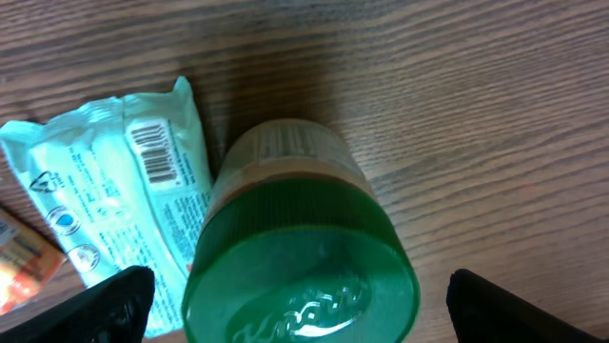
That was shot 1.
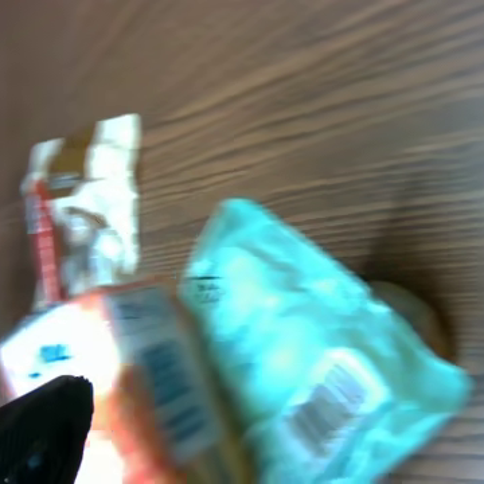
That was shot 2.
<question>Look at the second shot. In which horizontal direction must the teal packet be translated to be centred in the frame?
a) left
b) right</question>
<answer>a) left</answer>
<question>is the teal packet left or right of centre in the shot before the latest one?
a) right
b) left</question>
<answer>b) left</answer>
